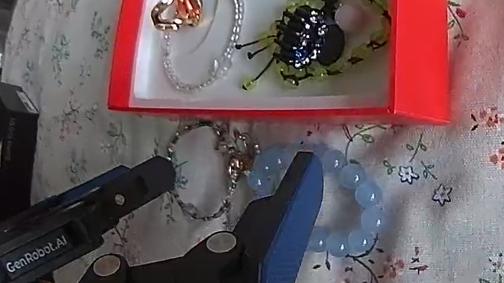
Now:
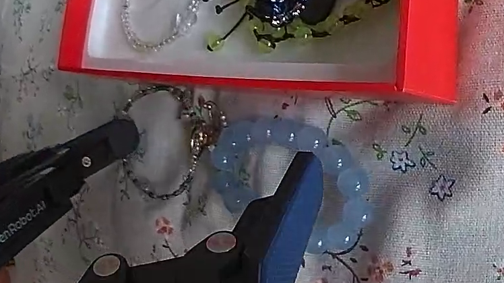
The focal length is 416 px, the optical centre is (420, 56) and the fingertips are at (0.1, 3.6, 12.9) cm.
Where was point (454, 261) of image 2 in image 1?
[455, 257]
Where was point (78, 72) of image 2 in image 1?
[126, 111]
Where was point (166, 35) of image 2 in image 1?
[206, 78]
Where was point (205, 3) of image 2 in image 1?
[238, 51]
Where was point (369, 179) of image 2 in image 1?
[382, 191]
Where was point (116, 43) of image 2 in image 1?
[160, 85]
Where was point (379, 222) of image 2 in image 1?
[391, 227]
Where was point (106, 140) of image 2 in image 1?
[140, 177]
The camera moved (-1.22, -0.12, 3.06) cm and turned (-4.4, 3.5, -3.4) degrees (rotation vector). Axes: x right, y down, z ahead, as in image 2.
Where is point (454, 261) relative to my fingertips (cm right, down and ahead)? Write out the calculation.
Match in image 1: (455, 257)
Lens distortion: significant, but it mostly cancels in the depth
With the camera's turn undone = (455, 257) rotated by (4.4, -3.5, 3.4) degrees = (418, 219)
Parallax in y = 219 - 261 = -42 px
Pixels from centre = 219 - 56 = 163 px
Depth = (focal length * move down - pixels from centre * move ahead) / parallax = (416 * (-0.12) - 163 * 3.06) / (-42) = (-49.92 - 498.78) / (-42) = -548.7 / (-42) = 13.1 cm
Right of the camera: about 1.2 cm
Down from the camera: about 7.0 cm
Offset = (right, down, depth) - fingertips = (1.2, 7.0, 13.1) - (0.1, 3.6, 12.9) = (1.1, 3.4, 0.2) cm
Between the fingers? no
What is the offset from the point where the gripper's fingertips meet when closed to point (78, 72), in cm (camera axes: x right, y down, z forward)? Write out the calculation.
Match in image 1: (126, 111)
Lens distortion: too large to triangulate
Depth by eye: about 14.5 cm
Right of the camera: about -15.9 cm
Down from the camera: about 0.7 cm
Offset = (right, down, depth) - fingertips = (-15.9, 0.7, 14.5) - (0.1, 3.6, 12.9) = (-16.0, -2.9, 1.6) cm
Between the fingers? no
